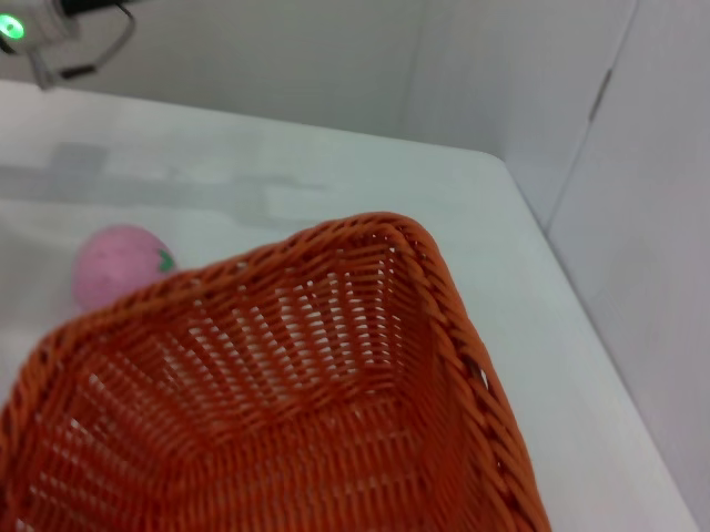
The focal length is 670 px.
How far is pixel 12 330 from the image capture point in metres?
0.410

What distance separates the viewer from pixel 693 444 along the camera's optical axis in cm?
40.8

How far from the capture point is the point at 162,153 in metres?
0.635

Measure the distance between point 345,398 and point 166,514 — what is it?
119mm

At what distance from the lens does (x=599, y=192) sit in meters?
0.559

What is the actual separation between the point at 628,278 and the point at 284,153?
35.7 centimetres

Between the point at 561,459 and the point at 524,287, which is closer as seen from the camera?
the point at 561,459

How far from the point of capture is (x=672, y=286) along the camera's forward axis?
1.470 feet

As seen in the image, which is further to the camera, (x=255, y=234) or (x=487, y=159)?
(x=487, y=159)

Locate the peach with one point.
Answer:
(115, 264)

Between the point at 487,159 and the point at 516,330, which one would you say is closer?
the point at 516,330

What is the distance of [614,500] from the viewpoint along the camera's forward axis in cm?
39.6

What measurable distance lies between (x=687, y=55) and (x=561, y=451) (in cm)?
28.1

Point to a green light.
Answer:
(12,28)

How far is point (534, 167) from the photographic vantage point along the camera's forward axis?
2.287 feet

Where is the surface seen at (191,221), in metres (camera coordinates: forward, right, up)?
(0.550, -0.140, 0.038)

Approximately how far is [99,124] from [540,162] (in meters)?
0.438

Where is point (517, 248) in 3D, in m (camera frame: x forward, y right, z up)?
(0.622, 0.143, 0.017)

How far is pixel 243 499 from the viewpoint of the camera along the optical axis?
13.61 inches

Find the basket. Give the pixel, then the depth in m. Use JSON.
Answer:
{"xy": [276, 388], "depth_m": 0.387}
